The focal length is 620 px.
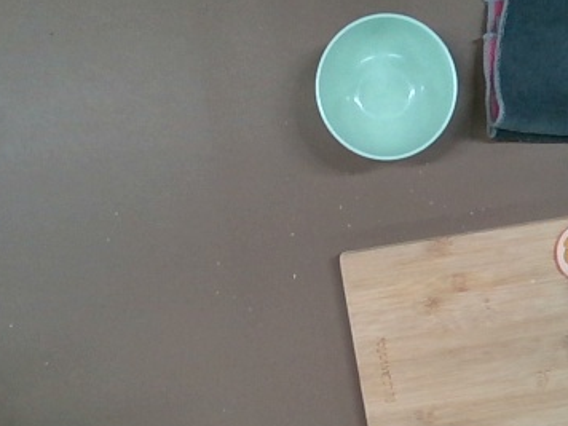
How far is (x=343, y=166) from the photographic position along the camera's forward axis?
59.0 cm

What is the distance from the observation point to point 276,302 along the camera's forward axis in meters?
0.61

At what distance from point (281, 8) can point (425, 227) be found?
240 mm

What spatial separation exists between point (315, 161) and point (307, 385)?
0.731 feet

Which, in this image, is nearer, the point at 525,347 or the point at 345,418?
the point at 525,347

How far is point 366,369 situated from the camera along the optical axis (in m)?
0.59

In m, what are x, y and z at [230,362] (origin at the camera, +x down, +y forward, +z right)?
(0.151, 0.621, -0.053)

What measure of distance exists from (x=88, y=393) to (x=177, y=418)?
3.67 inches

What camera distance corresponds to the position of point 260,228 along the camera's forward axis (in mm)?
605

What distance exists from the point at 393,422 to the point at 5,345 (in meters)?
0.40

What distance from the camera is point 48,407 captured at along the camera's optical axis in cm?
64.8

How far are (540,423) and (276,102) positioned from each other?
0.41 meters

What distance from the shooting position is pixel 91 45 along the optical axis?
60.6 centimetres

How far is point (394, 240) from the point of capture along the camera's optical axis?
590 millimetres

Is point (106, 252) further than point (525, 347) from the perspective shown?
Yes

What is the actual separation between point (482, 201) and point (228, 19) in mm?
288

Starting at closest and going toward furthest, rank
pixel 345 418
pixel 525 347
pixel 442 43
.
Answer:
pixel 442 43 → pixel 525 347 → pixel 345 418

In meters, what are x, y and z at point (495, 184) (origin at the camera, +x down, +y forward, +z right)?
(-0.028, 0.574, 0.201)

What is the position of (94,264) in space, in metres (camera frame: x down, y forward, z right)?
(0.051, 0.627, -0.181)

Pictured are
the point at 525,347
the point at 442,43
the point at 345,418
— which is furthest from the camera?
the point at 345,418

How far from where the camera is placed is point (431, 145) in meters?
0.58

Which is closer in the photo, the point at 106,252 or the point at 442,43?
the point at 442,43

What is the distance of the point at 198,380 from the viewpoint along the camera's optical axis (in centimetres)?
62.7
